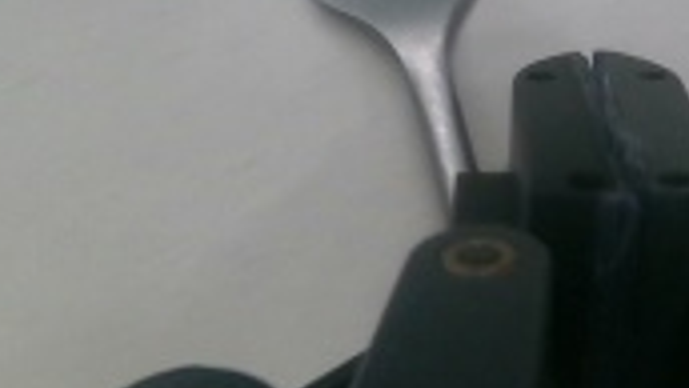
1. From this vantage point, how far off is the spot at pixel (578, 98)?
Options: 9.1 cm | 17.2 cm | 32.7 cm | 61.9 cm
9.1 cm
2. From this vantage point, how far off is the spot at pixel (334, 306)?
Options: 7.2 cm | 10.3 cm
10.3 cm
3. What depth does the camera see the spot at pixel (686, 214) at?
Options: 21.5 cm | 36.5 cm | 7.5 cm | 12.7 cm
7.5 cm
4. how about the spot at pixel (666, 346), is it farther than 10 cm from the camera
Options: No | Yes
No
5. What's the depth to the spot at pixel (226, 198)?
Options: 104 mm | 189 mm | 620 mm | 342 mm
104 mm
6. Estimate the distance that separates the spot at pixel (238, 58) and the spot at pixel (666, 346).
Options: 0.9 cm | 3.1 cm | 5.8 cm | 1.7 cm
5.8 cm
